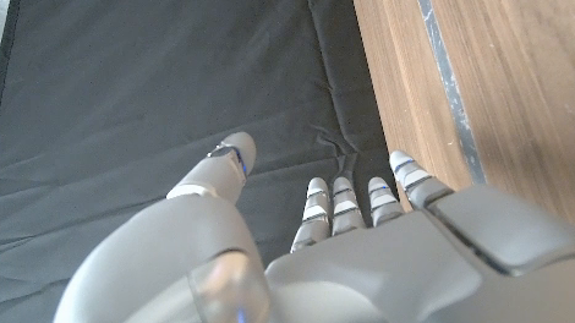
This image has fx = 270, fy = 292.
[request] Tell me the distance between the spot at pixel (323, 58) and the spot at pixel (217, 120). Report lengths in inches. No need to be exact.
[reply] 9 inches
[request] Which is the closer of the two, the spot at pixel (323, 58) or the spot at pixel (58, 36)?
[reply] the spot at pixel (323, 58)
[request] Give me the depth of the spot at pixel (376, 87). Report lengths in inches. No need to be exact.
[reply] 18 inches
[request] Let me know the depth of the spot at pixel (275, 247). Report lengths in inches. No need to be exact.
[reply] 17 inches
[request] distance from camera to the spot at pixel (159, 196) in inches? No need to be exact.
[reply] 20 inches
